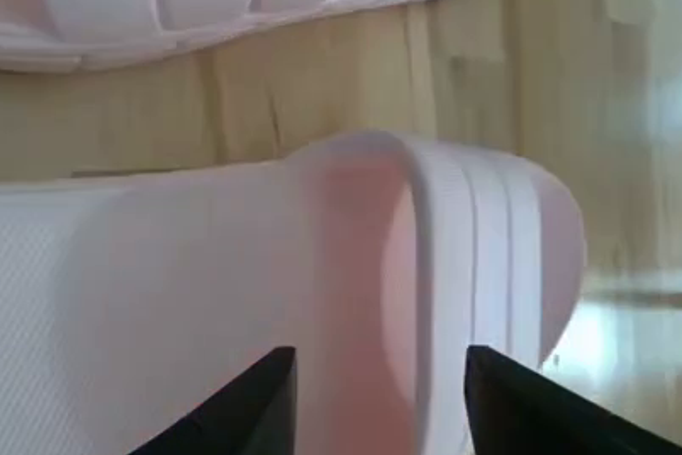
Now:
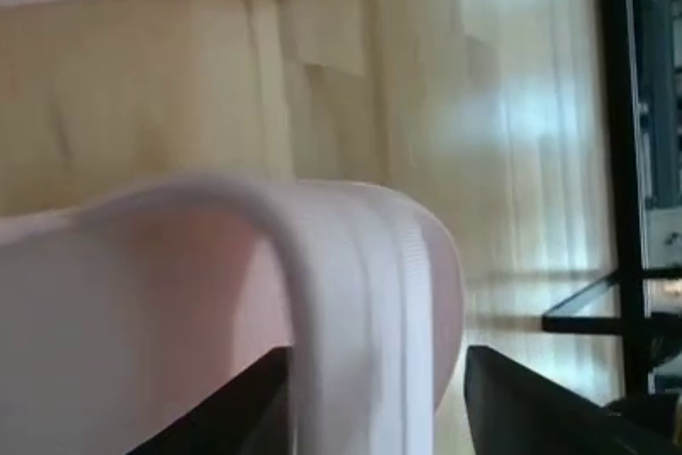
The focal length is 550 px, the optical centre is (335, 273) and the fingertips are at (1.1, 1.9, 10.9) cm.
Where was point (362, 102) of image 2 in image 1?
[501, 87]
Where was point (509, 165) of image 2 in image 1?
[658, 147]
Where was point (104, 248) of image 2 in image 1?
[295, 194]
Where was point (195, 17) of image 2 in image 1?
[365, 27]
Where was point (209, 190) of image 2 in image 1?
[372, 142]
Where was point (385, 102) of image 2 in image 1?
[524, 86]
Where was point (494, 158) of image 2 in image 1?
[643, 140]
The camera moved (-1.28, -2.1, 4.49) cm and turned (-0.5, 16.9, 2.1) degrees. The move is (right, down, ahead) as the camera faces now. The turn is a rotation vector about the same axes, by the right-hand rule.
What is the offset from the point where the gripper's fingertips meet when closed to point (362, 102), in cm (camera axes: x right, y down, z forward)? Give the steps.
In image 1: (501, 87)
Lens distortion: small
Without the rotation = (501, 87) rotated by (0.5, -16.9, -2.1) degrees = (328, 87)
Shift in x = 328 - 362 = -34 px
Pixels from centre = 328 - 335 = -7 px
Depth = (focal length * move right - pixels from centre * move ahead) / shift = (550 * (-1.28) - (-7) * 4.49) / (-34) = (-704 - (-31.43)) / (-34) = -672.57 / (-34) = 19.8 cm
Right of the camera = (x - centre x) * depth / focal length = (362 - 335) * 19.8 / 550 = 1.0 cm
Down from the camera = (y - centre y) * depth / focal length = (102 - 273) * 19.8 / 550 = -6.2 cm
Offset = (right, down, depth) - fingertips = (1.0, -6.2, 19.8) - (1.1, 1.9, 10.9) = (-0.1, -8.1, 8.9) cm
Between the fingers? no
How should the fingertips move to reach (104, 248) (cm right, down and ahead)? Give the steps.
In image 1: (295, 194)
Lens distortion: small
Without the rotation = (295, 194) rotated by (0.5, -16.9, -2.1) degrees = (120, 188)
Shift in y = 188 - 248 = -60 px
Pixels from centre = 188 - 273 = -85 px
Depth = (focal length * move down - pixels from centre * move ahead) / shift = (550 * (-2.1) - (-85) * 4.49) / (-60) = (-1155 - (-381.65)) / (-60) = -773.35 / (-60) = 12.9 cm
Right of the camera = (x - centre x) * depth / focal length = (104 - 335) * 12.9 / 550 = -5.4 cm
Down from the camera = (y - centre y) * depth / focal length = (248 - 273) * 12.9 / 550 = -0.6 cm
Offset = (right, down, depth) - fingertips = (-5.4, -0.6, 12.9) - (1.1, 1.9, 10.9) = (-6.5, -2.5, 2.0) cm
Between the fingers? no
